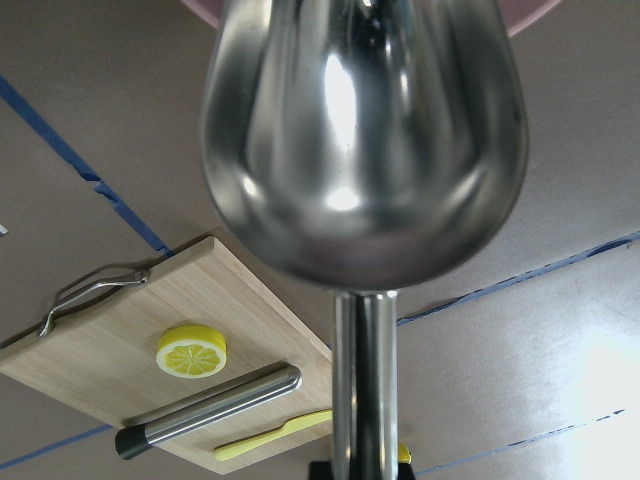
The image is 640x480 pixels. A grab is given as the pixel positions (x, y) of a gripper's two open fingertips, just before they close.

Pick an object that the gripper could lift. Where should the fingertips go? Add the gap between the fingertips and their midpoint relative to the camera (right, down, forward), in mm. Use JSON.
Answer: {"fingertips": [[144, 346], [238, 348]], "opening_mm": 81, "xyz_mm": [-115, 98, 412]}

